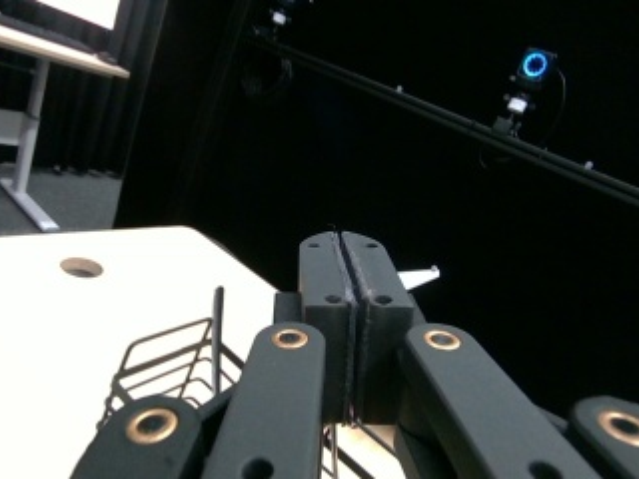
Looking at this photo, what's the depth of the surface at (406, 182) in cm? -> 139.2cm
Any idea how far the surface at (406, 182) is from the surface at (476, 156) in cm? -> 22.2cm
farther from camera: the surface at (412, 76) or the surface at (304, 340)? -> the surface at (412, 76)
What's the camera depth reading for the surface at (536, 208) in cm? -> 119.8cm
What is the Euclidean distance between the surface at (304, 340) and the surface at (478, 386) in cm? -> 2.7cm
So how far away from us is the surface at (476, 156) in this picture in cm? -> 127.1cm
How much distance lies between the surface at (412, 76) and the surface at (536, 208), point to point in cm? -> 54.7cm
